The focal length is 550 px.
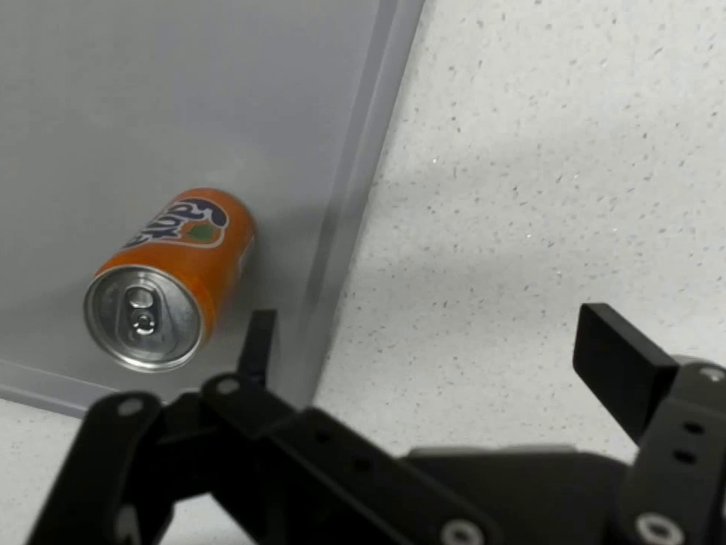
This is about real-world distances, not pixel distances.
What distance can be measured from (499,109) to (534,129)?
0.071 feet

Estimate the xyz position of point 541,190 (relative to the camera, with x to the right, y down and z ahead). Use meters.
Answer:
(0.098, -0.045, 0.311)

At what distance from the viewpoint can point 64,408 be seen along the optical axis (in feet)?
1.229

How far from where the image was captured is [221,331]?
35.7 cm

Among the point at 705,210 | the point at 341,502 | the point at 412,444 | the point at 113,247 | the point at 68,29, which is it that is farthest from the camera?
the point at 412,444

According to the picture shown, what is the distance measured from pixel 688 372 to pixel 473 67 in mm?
208

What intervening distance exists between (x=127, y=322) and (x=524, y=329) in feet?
0.767

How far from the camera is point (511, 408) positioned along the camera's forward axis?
378mm

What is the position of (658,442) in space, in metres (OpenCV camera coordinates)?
(0.045, 0.026, 0.089)

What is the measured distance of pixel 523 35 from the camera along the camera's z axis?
0.909 ft

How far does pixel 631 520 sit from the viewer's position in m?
0.072

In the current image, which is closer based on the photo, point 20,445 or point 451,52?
point 451,52

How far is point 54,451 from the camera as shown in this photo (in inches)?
16.43

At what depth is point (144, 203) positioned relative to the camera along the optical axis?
319 mm

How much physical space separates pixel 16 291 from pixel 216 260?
18.7cm

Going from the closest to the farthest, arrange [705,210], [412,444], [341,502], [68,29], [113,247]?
[341,502] → [68,29] → [705,210] → [113,247] → [412,444]

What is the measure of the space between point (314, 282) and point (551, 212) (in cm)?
14.2

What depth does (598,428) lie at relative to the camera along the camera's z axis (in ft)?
1.250

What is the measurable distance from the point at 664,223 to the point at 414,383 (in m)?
0.175

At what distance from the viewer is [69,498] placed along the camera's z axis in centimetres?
7.9

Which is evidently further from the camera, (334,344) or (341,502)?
(334,344)

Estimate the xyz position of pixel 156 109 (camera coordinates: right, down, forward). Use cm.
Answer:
(-11.4, -9.0, 29.6)
